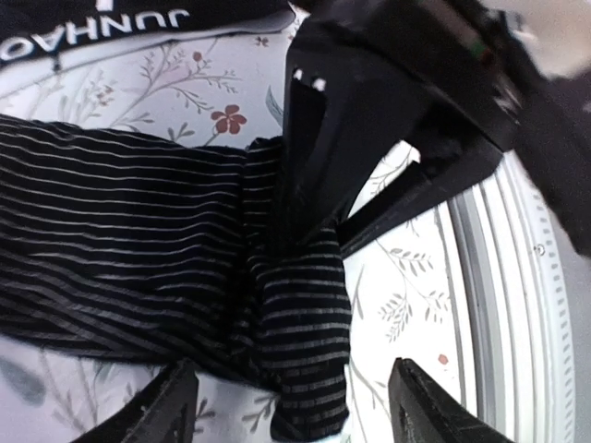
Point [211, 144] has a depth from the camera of 0.142m.
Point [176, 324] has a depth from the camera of 0.099m.
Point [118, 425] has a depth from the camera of 0.053m.
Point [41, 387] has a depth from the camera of 0.081m.
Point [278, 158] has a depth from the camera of 0.119m.
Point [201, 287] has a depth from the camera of 0.105m.
